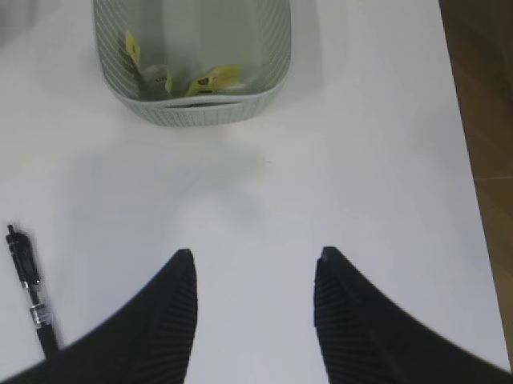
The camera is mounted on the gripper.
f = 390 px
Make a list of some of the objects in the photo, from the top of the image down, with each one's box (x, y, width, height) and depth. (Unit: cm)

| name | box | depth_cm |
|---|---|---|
| gray plastic basket | [93, 0, 198, 126] | 40.6 |
| yellow candy wrapper | [125, 30, 16, 37] | 37.7 |
| yellow candy wrapper | [185, 66, 56, 31] | 39.6 |
| black pen | [6, 225, 53, 133] | 34.3 |

